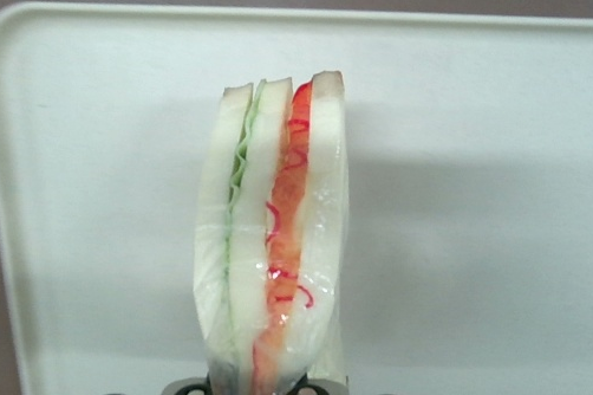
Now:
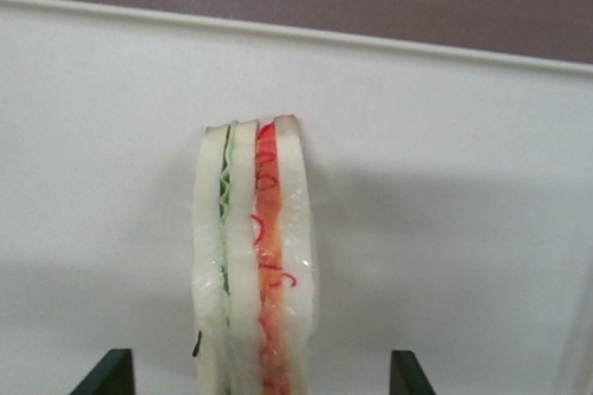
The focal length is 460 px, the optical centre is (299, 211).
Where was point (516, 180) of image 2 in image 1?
[589, 145]
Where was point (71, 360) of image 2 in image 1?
[160, 352]
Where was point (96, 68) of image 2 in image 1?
[171, 68]
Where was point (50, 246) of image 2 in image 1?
[135, 244]
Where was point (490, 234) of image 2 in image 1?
[564, 201]
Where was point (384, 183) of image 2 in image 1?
[456, 159]
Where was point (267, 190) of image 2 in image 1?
moved
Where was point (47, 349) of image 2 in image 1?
[137, 343]
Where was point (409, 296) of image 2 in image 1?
[485, 268]
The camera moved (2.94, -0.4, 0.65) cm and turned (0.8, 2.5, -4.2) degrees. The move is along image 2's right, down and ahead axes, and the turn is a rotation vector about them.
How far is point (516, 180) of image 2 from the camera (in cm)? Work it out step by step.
Same point in image 1: (589, 145)
Lens distortion: small
With the camera's turn undone = (589, 145) rotated by (-0.8, -2.5, 4.2) degrees = (565, 173)
Disparity in x = 565 - 516 = 49 px
Pixels from centre = 565 - 299 = 266 px
Depth = (focal length * move right - pixels from centre * move ahead) / disparity = (460 * 2.94 - 266 * 0.65) / 49 = (1352.4 - 172.9) / 49 = 1179.5 / 49 = 24.1 cm
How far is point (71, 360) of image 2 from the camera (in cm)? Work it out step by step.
Same point in image 1: (160, 352)
Lens distortion: small
With the camera's turn undone = (160, 352) rotated by (-0.8, -2.5, 4.2) degrees = (127, 350)
Disparity in x = 127 - 71 = 56 px
Pixels from centre = 127 - 299 = -172 px
Depth = (focal length * move right - pixels from centre * move ahead) / disparity = (460 * 2.94 - (-172) * 0.65) / 56 = (1352.4 - (-111.8)) / 56 = 1464.2 / 56 = 26.1 cm
